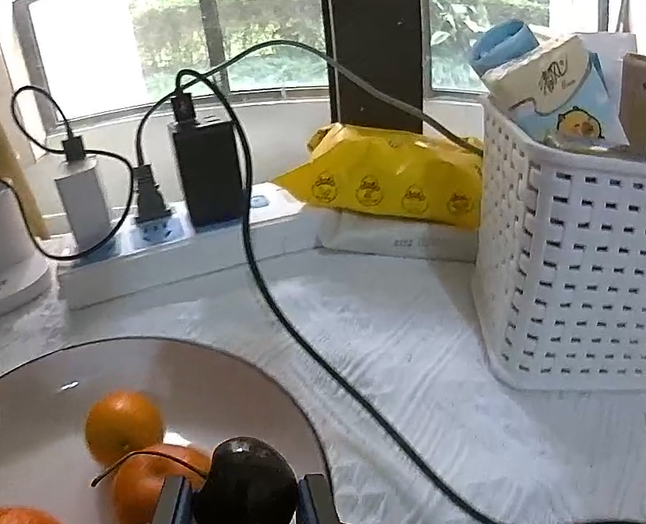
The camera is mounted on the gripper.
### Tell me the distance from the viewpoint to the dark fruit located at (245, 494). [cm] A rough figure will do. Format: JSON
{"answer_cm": 10}

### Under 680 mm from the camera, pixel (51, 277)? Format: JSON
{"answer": true}

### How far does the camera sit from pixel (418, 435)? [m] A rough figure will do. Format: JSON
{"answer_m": 0.19}

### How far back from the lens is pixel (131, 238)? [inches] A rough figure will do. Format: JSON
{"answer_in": 12}

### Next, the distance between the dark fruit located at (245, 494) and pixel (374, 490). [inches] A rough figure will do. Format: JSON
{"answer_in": 3}

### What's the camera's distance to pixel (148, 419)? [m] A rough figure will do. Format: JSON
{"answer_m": 0.16}

